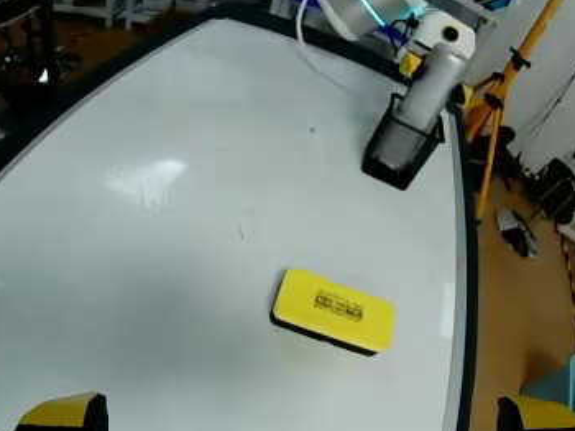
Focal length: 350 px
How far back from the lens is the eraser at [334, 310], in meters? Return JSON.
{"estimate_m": 0.304}

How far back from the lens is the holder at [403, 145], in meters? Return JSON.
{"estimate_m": 0.418}

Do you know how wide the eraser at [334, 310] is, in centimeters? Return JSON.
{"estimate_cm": 5.2}

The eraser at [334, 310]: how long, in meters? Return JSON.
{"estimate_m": 0.113}

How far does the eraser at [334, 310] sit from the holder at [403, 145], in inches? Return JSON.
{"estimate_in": 9.5}

